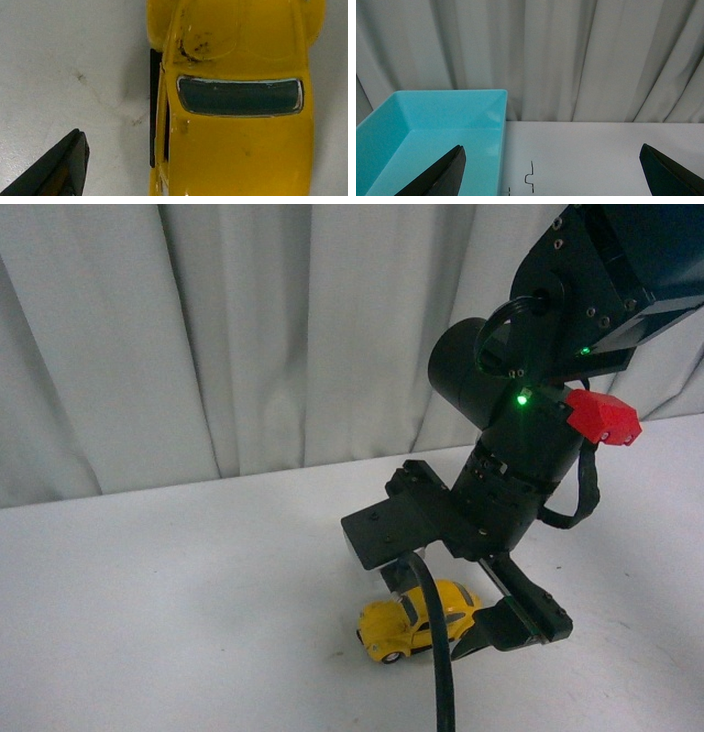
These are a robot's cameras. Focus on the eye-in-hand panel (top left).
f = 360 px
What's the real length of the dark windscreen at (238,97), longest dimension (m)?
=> About 0.029 m
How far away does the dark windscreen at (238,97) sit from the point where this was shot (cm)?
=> About 8.1 cm
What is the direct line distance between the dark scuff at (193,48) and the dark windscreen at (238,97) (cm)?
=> About 1.5 cm
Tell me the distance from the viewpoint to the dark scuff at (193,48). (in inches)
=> About 3.2 in
